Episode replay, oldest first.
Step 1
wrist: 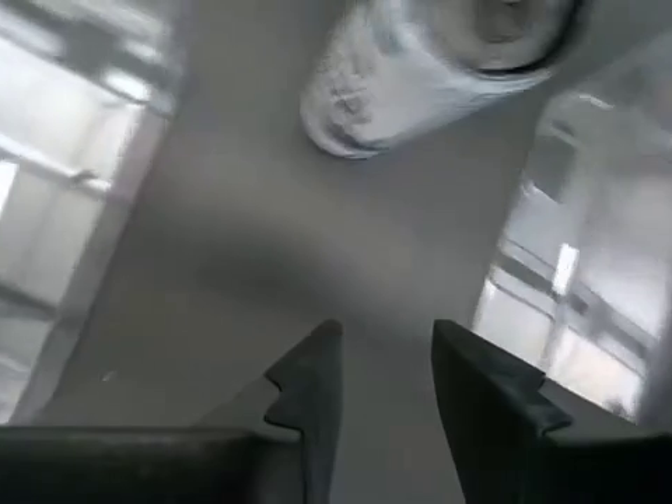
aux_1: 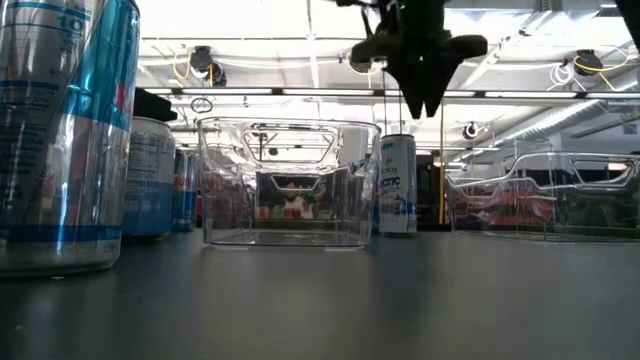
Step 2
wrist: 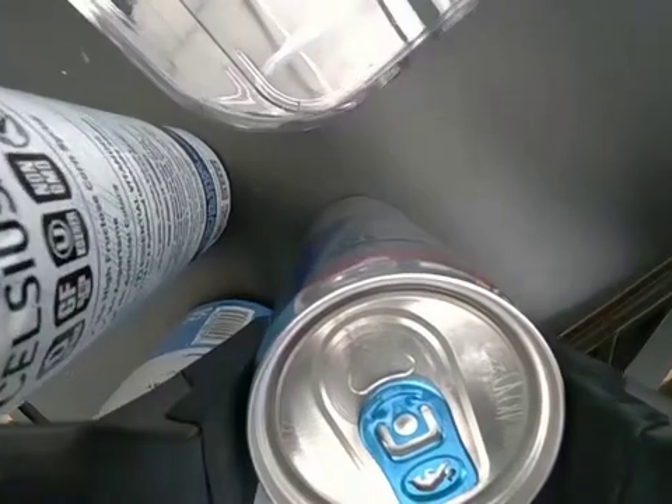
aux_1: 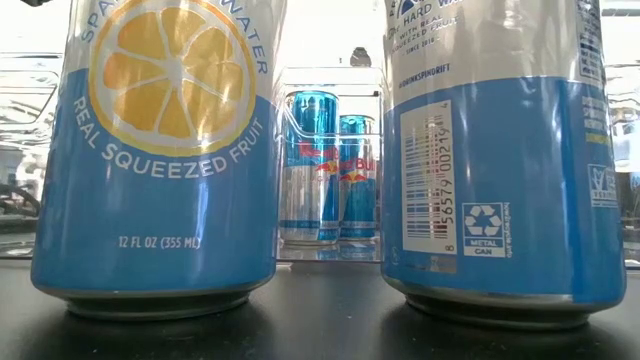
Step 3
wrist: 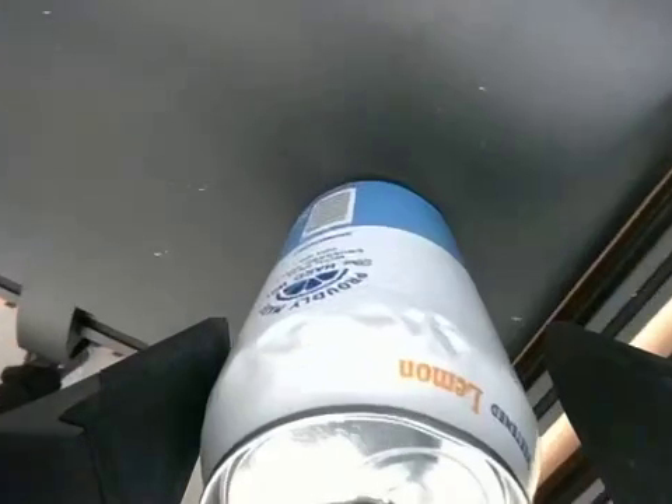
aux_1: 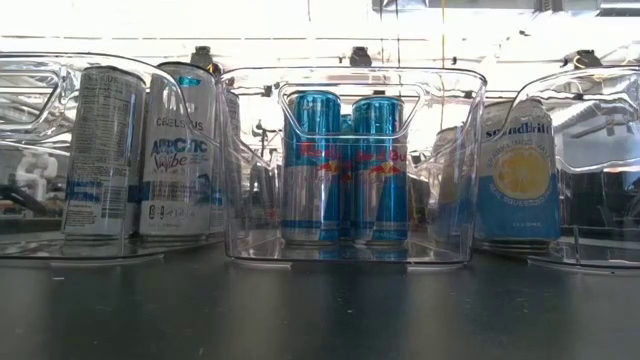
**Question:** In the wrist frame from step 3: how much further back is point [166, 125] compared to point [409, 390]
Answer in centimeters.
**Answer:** 10.8 cm

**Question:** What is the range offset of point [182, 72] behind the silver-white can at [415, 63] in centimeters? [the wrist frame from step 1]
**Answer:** 12.4 cm

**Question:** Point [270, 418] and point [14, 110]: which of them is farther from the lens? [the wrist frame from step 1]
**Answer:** point [14, 110]

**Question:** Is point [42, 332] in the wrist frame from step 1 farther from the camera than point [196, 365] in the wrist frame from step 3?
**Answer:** yes

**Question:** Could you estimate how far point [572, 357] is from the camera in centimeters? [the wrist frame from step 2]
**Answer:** 8.2 cm

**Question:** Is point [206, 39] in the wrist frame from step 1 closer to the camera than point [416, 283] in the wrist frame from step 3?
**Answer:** no

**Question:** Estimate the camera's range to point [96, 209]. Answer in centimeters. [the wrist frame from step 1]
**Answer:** 24.3 cm

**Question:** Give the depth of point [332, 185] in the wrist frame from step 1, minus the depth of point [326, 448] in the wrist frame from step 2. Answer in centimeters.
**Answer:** 19.3 cm

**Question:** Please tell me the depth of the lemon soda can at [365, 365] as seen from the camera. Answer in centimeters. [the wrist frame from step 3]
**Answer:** 7.4 cm

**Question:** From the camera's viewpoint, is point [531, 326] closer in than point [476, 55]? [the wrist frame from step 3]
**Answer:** no

